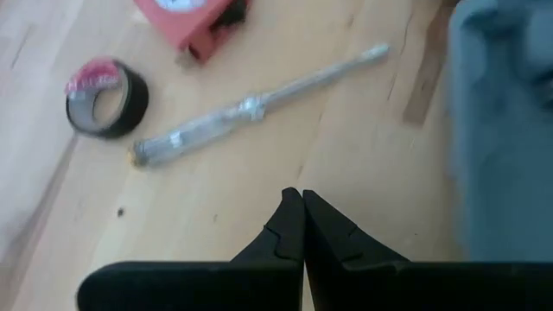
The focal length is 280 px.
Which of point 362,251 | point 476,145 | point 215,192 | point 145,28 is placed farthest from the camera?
point 145,28

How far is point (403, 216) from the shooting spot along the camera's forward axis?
0.116m

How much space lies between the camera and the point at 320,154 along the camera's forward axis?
0.419 ft

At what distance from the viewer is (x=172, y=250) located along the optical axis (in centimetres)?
13.5

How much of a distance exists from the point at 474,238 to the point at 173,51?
0.554ft

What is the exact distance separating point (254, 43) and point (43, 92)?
13.9 cm

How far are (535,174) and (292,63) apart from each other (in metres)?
0.110

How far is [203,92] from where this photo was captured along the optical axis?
5.81 inches

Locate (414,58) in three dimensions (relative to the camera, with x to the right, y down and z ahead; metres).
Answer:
(0.062, -0.045, 0.126)

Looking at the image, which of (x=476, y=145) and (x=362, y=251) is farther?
(x=476, y=145)

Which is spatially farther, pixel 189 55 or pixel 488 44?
pixel 189 55

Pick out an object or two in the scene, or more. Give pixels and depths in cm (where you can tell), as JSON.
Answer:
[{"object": "clear-handled screwdriver", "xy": [258, 103]}, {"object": "black tape roll", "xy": [109, 98], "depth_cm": 16.2}]

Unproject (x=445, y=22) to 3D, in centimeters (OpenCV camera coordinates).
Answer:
(7.6, -6.2, 12.6)

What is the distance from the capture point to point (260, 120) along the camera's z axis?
13.7 centimetres

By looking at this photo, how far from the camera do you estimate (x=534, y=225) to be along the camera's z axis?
103 mm

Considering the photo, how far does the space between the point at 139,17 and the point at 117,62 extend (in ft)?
0.123

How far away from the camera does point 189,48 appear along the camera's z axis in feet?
0.451

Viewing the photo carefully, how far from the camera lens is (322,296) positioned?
7.9cm
